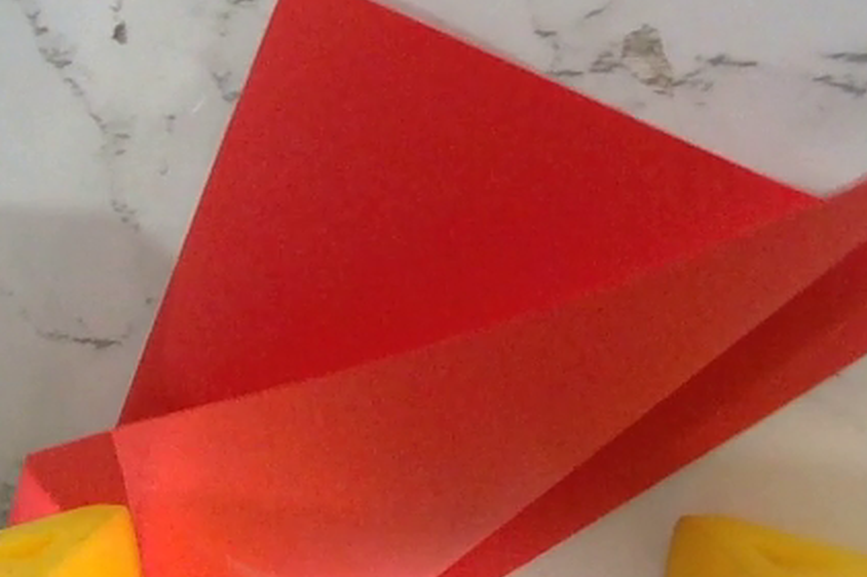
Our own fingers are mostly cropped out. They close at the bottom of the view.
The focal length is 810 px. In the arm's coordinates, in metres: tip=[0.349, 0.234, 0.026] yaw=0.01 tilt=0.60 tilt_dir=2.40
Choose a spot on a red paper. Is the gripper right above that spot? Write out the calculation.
Red paper: pixel (471, 304)
Spot straight below the gripper: (405, 552)
Error right in the picture ≈ 0.004 m
Error up in the picture ≈ 0.028 m
Picture right, in the arm's axes = (cos(yaw), sin(yaw)) = (cos(0.01), sin(0.01)) = (1.000, 0.010)
Picture up, in the arm's axes = (-sin(yaw), cos(yaw)) = (-0.010, 1.000)
Move = error right × picture right + error up × picture up = 0.004 × (1.000, 0.010) + 0.028 × (-0.010, 1.000) = (0.004, 0.028) m
Goal = tip + move = (0.349, 0.234) + (0.004, 0.028) = (0.353, 0.262) m
Length of the move = √(0.004² + 0.028²) = 0.028 m
Lined up (within 0.02 m)? 0.028 ≥ 0.02, so no
